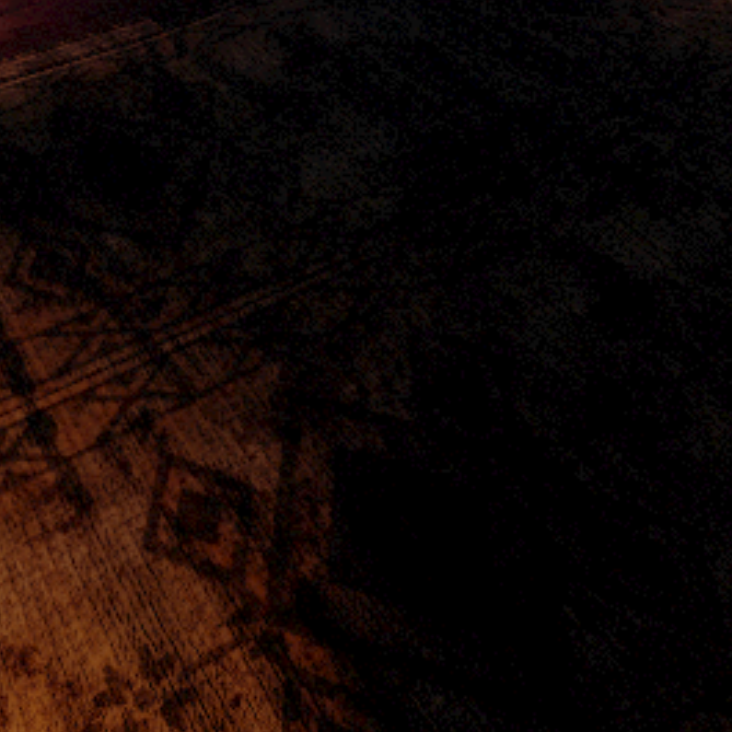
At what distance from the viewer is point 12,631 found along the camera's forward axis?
1875 mm

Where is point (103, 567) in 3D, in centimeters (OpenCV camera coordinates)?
(-59, 44, 198)

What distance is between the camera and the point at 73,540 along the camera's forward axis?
2008mm

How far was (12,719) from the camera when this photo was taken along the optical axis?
1773 mm

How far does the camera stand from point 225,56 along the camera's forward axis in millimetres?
3290

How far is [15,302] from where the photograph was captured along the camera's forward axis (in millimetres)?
2436

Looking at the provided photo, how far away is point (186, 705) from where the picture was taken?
182cm

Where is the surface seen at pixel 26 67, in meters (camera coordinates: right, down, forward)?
(-1.36, -1.19, 3.22)

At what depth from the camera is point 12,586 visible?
6.33ft

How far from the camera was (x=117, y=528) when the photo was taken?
2032 mm

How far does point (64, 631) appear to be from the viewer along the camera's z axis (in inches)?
74.2

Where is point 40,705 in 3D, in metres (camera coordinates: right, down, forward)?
(-0.66, 0.66, 1.79)
